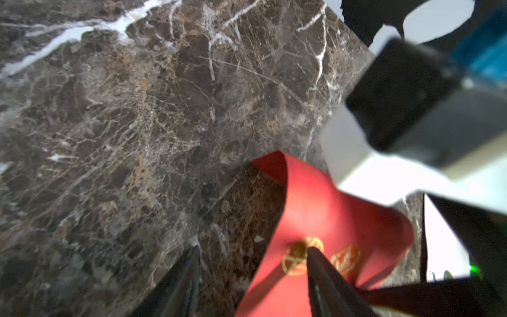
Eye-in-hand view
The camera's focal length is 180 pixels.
fingertips to the sticker seen at (x=296, y=255): 2.6 centimeters right, then 0.2 centimeters down, then 0.1 centimeters forward.
